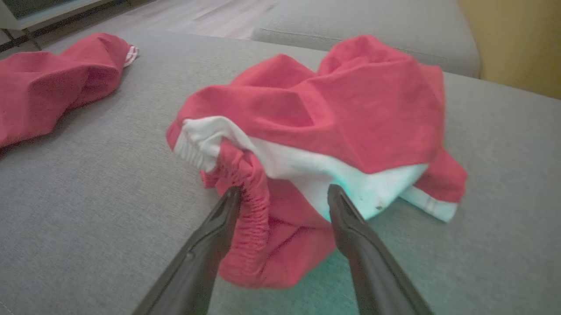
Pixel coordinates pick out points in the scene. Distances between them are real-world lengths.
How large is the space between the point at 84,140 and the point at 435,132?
0.316 m

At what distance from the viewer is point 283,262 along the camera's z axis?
12.0 cm

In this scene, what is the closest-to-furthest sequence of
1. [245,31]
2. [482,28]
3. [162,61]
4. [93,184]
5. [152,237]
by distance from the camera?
[152,237] → [93,184] → [162,61] → [482,28] → [245,31]

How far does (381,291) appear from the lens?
62mm

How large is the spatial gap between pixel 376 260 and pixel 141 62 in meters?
0.412

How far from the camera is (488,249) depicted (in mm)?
141

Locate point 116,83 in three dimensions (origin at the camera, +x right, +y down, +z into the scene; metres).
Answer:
(-0.209, -0.116, 0.267)

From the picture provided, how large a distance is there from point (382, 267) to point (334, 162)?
0.062 meters

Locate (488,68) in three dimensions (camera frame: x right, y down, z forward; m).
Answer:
(0.456, -0.237, 0.453)

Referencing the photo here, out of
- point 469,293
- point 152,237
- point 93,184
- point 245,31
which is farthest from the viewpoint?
point 245,31

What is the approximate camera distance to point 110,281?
0.148 meters

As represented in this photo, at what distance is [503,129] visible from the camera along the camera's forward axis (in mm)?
211

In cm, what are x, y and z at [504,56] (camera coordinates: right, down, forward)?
(45.0, -24.1, 40.8)

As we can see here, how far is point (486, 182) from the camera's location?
172 mm

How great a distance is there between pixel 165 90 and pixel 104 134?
88 mm

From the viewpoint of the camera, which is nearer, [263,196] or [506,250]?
[263,196]

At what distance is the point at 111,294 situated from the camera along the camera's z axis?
14.4 centimetres

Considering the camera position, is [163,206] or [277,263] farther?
[163,206]

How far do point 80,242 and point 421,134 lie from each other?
0.835ft

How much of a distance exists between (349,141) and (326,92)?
0.105 ft

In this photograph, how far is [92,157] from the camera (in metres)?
0.211

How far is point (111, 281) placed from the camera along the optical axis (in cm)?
14.8

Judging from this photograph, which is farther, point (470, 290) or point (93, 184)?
point (93, 184)
